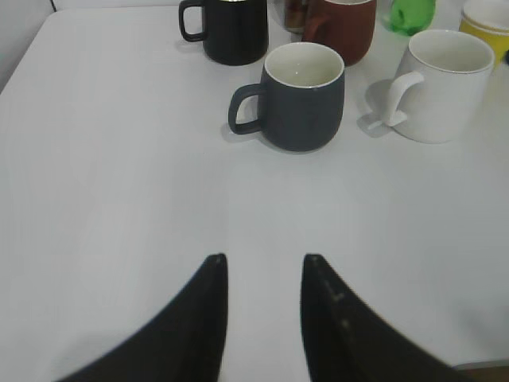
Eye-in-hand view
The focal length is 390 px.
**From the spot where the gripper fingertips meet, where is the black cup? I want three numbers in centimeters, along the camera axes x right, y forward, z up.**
4.3, 23.3, 10.6

